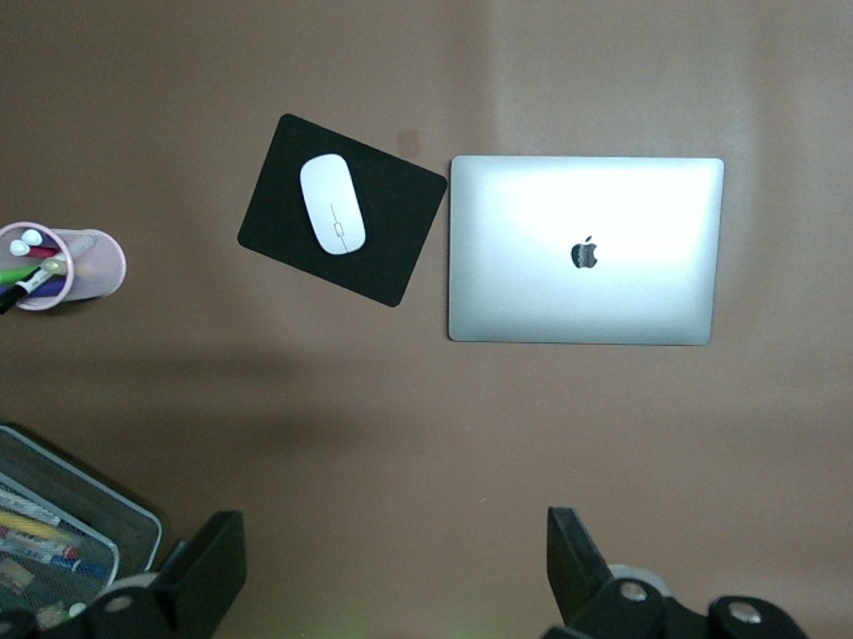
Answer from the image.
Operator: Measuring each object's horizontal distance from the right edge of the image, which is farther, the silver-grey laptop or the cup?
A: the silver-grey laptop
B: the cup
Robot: B
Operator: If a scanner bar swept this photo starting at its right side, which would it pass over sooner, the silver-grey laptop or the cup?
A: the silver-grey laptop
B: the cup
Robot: A
